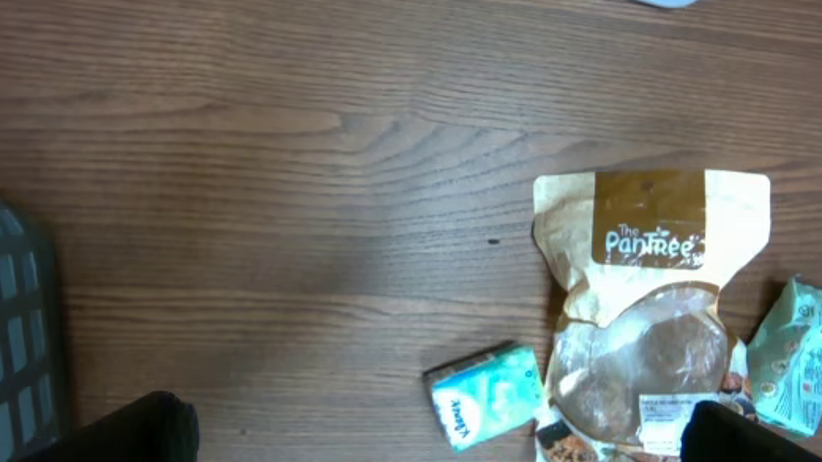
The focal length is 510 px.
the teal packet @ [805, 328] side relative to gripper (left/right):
Right
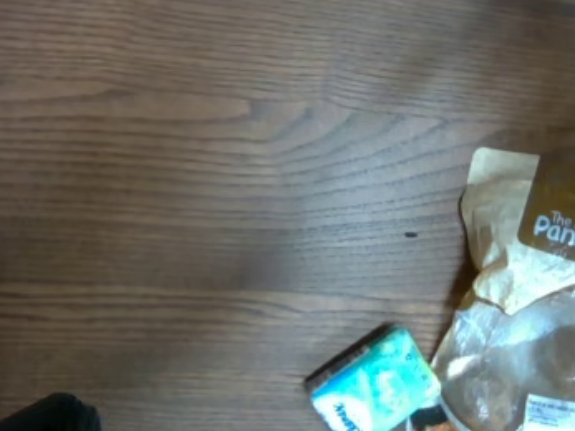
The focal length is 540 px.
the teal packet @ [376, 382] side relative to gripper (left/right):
Right
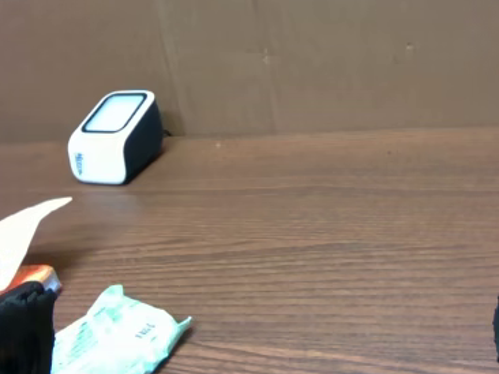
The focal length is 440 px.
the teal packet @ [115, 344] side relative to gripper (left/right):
Left
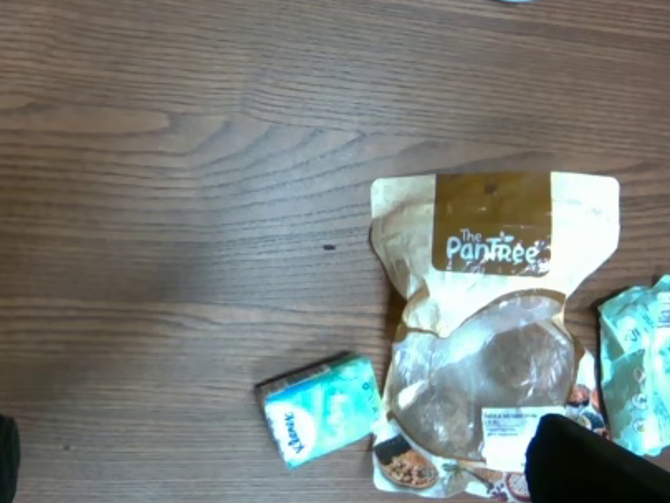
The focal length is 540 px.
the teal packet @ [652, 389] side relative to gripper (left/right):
Right
